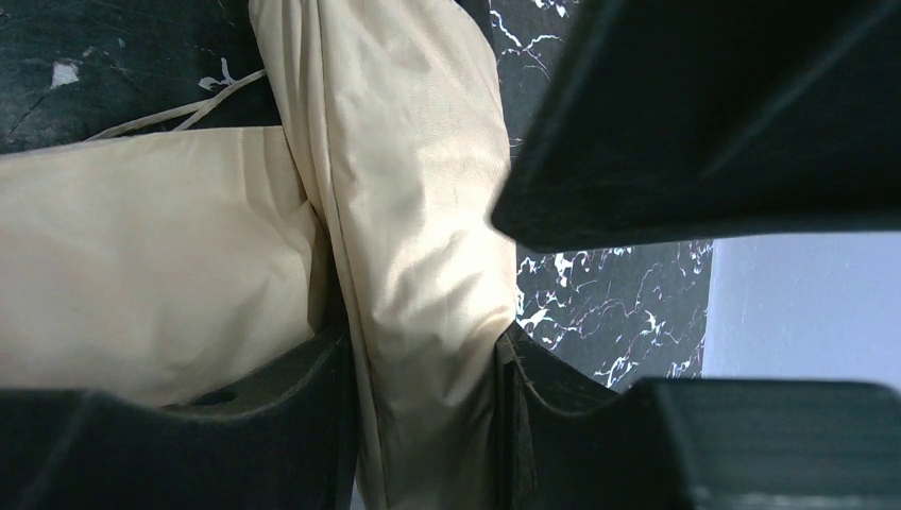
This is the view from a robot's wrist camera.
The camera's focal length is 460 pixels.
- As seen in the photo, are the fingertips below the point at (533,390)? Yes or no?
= no
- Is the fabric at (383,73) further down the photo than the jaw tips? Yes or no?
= no
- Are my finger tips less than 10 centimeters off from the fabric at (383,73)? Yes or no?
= yes
